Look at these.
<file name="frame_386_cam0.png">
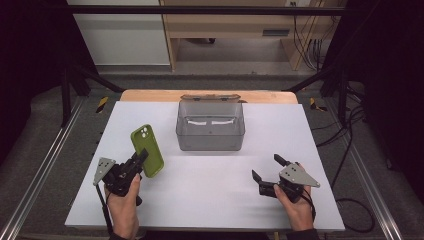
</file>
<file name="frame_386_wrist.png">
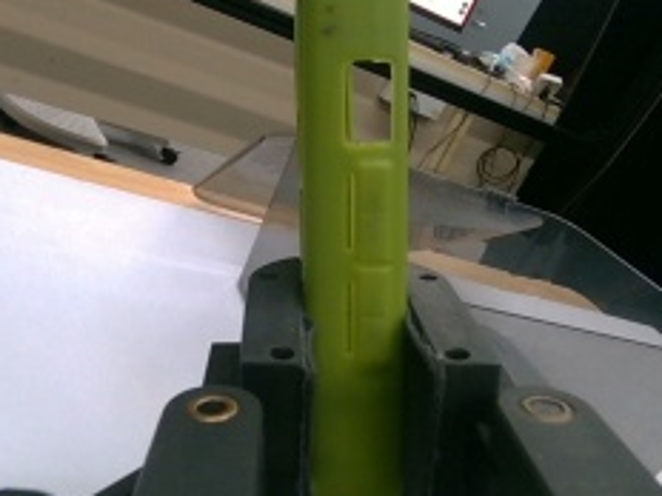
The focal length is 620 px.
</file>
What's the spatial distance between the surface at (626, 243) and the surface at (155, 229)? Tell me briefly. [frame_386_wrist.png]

Looks like 149.9 centimetres.

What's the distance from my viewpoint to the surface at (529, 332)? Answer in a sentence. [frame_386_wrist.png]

Its depth is about 24.9 centimetres.

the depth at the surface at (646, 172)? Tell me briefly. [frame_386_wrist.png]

Around 150.8 centimetres.

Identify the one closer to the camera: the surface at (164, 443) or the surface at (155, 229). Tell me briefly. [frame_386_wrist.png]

Going with the surface at (164, 443).

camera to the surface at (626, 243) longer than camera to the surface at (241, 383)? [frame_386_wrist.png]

Yes

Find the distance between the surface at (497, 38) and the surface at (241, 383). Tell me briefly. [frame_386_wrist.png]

Roughly 482.9 centimetres.

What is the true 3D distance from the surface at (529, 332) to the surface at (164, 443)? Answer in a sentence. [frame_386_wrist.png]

It's about 20.9 centimetres.

